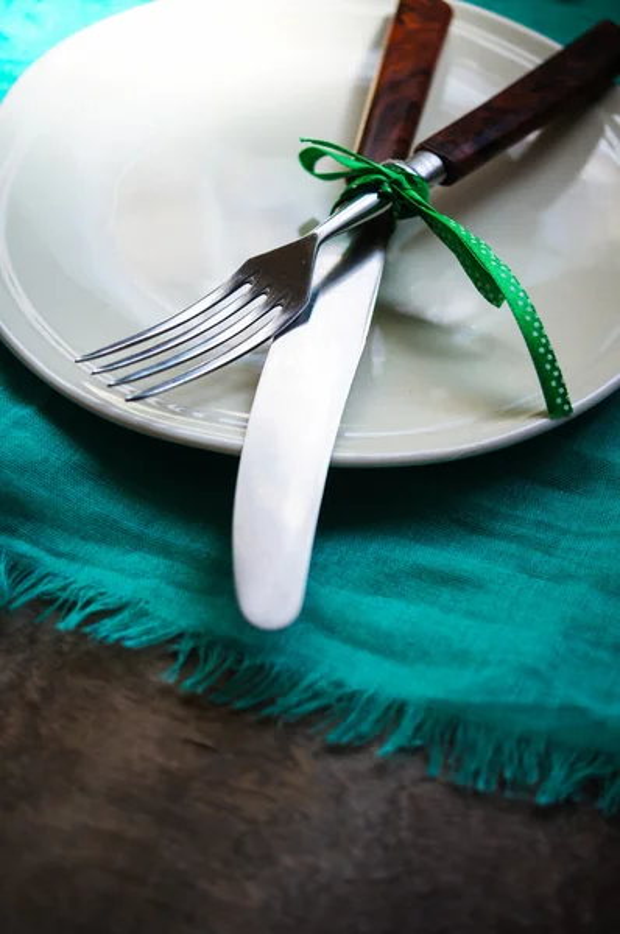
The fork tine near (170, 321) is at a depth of 43.3 cm.
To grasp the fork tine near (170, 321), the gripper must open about 0.4 cm.
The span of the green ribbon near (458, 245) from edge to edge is 0.8 cm.
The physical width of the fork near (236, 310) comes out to 2.2 cm.
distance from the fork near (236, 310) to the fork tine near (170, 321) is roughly 2.0 cm
